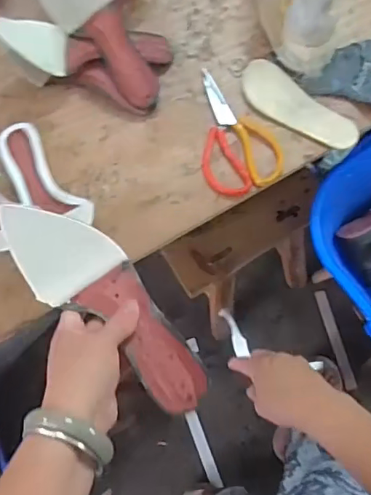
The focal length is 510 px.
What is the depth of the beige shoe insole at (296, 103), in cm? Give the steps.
Edge pixels: (243, 70), (349, 148)
Actual size ~ 18.9 cm
Size in pixels = sqrt((349 - 243)**2 + (148 - 70)**2) = 132 px
Depth = focal length * actual size / size in pixels = 510 * 18.9 / 132 = 73.0 cm
